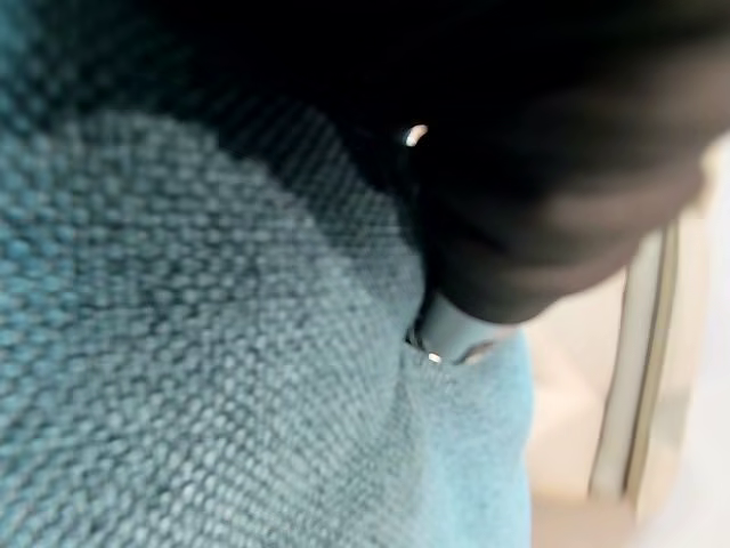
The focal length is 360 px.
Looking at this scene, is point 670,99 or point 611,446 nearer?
point 670,99

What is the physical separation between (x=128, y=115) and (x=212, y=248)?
24mm

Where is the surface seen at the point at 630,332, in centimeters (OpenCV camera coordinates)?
(44.9, 6.5, 62.6)

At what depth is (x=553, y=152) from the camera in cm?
5.3

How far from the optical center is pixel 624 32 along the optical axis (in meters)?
0.046

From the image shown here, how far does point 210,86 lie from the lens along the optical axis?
0.060 meters

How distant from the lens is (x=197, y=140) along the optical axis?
0.061 m

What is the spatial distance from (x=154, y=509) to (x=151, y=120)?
2.54 inches

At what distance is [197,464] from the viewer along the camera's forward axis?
0.065 m

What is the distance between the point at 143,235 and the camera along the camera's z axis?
6.0cm

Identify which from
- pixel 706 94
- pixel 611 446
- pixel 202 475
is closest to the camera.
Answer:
pixel 706 94

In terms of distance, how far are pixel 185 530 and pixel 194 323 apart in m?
0.038

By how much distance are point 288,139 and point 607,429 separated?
759mm

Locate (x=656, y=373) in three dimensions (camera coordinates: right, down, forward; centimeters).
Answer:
(48.7, 13.4, 61.5)

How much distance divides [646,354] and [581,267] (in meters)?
0.722

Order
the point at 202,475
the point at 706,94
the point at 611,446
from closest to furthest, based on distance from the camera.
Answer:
the point at 706,94, the point at 202,475, the point at 611,446

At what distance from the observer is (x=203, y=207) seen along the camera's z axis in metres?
0.064

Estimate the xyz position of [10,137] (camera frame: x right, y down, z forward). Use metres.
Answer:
(-0.051, -0.022, 0.050)

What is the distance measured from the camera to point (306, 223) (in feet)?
0.236

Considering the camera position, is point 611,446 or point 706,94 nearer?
point 706,94

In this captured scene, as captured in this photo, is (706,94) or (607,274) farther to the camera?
(607,274)

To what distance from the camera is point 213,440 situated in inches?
2.64
